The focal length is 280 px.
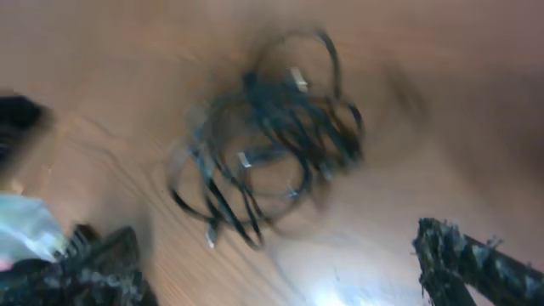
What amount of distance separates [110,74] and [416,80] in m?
0.729

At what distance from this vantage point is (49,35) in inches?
28.47

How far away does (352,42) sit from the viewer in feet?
1.054

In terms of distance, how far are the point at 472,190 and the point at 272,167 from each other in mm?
198

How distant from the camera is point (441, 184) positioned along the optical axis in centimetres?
23.2

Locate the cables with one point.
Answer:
(264, 153)

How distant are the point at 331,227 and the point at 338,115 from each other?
121 mm

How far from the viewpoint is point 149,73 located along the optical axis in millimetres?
592

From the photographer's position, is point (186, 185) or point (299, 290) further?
point (186, 185)

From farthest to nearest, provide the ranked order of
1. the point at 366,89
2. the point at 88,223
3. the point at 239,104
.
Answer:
the point at 88,223 > the point at 239,104 > the point at 366,89

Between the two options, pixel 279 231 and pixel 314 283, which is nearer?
pixel 314 283

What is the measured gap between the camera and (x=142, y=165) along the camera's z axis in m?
0.509

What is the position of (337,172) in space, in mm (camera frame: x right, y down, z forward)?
(71, 22, 287)

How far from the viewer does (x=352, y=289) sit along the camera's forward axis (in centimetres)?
24.9

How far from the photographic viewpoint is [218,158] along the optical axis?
1.303 feet

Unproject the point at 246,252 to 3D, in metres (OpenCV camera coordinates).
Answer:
(-0.028, 0.119, 0.326)

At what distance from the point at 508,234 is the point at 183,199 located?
0.375 m

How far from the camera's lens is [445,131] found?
0.241 meters
